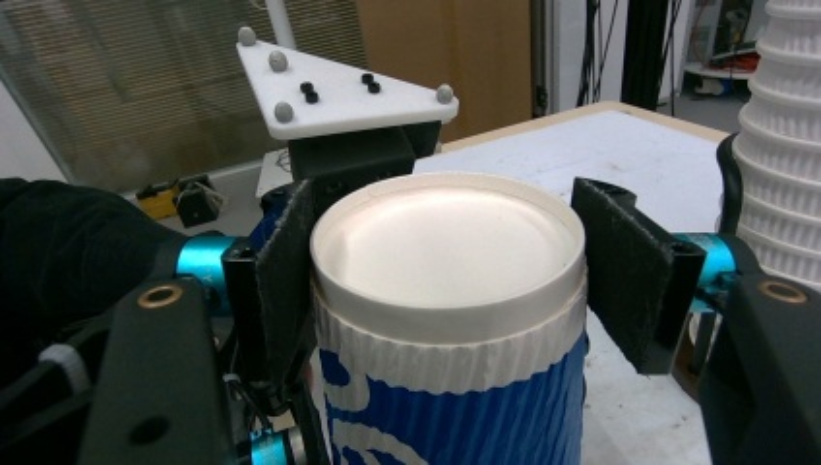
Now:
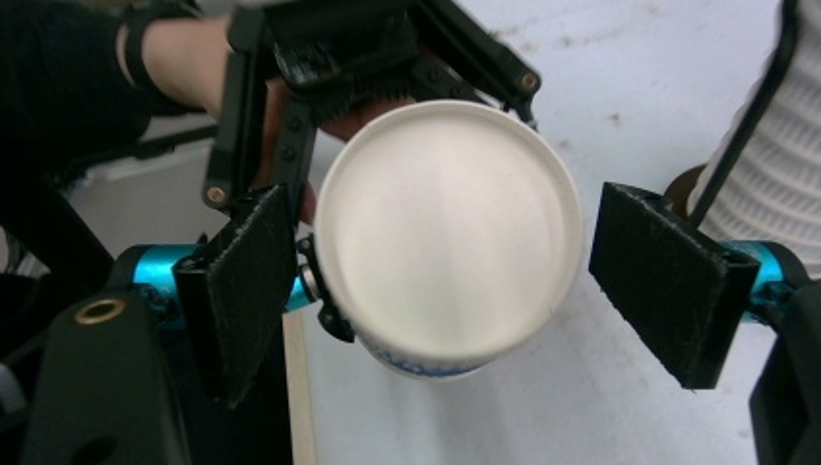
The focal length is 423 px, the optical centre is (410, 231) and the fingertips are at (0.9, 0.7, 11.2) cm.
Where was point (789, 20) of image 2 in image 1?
[728, 166]
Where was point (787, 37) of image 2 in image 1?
[730, 179]
